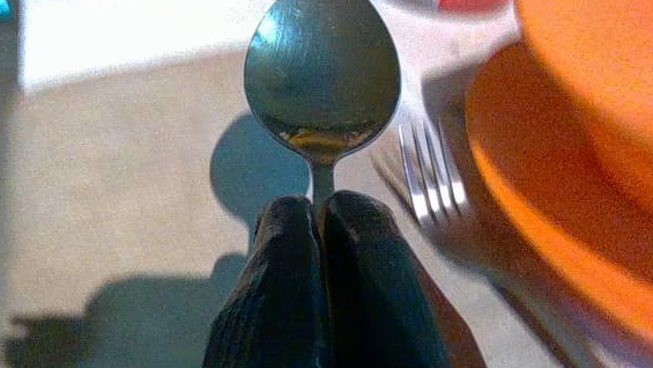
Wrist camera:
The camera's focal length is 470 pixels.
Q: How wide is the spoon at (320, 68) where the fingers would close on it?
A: 4.5 cm
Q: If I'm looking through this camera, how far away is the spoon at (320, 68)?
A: 13.3 cm
